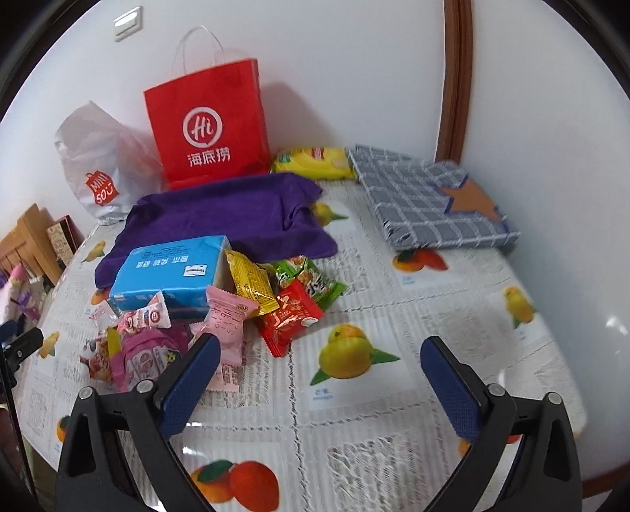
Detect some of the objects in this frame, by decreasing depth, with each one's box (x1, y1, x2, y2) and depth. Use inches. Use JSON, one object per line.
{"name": "yellow snack packet", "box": [272, 147, 355, 180], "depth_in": 18.4}
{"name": "gray plaid cushion", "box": [348, 146, 520, 250], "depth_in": 15.6}
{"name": "purple cloth", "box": [95, 173, 337, 288], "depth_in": 15.1}
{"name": "red paper bag", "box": [145, 59, 271, 189], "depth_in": 14.1}
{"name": "green snack packet", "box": [272, 256, 347, 310], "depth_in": 10.4}
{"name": "yellow snack packet", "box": [225, 250, 280, 316], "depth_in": 9.3}
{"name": "blue box", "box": [109, 236, 234, 318], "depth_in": 9.0}
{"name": "red snack packet", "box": [257, 279, 324, 358], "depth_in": 8.7}
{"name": "pink snack packet", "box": [193, 285, 260, 366], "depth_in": 8.3}
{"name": "pink snack packet", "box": [117, 291, 172, 334], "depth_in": 8.2}
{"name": "pink snack packet", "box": [188, 321, 242, 392], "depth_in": 7.8}
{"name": "pink snack packet", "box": [109, 324, 189, 392], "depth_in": 6.2}

